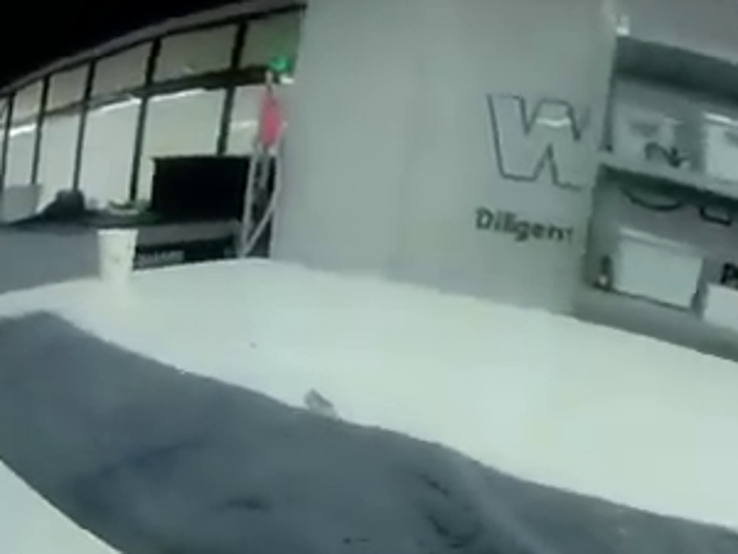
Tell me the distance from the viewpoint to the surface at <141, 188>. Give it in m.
4.23
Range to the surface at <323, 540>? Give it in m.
0.20
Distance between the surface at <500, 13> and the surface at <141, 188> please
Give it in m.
3.19
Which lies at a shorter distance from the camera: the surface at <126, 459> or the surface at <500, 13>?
surface at <126, 459>
